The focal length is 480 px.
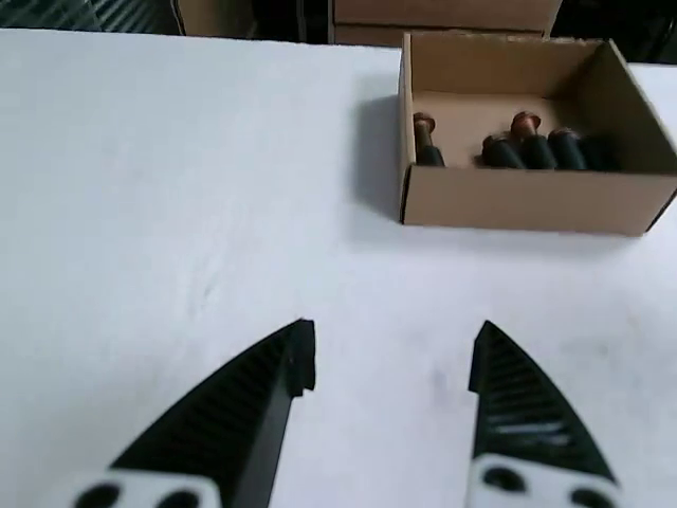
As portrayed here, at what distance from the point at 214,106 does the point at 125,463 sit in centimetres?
31.5

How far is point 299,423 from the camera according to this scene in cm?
20.8

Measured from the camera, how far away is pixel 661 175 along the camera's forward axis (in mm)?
248

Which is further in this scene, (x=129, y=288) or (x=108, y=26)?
(x=108, y=26)

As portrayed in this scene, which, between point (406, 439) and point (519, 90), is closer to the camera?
point (406, 439)

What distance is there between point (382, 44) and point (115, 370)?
1.111 m

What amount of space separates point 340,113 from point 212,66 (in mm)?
121

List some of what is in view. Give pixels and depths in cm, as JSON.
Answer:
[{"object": "box", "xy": [518, 212], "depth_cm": 26.7}]

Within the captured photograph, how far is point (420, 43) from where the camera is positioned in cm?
34.8

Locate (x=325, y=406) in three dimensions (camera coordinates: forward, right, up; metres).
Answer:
(0.212, -0.006, -0.068)

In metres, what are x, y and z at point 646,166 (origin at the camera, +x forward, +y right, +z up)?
(0.284, 0.183, 0.051)

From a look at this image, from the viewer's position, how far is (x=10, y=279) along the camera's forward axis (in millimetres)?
254

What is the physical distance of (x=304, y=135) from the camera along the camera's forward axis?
13.15 inches

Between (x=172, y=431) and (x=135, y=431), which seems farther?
(x=135, y=431)

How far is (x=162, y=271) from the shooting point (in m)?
0.258

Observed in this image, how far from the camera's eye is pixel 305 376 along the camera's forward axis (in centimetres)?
12.1

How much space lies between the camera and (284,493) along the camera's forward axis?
19.0 cm

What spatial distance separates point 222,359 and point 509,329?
141 millimetres
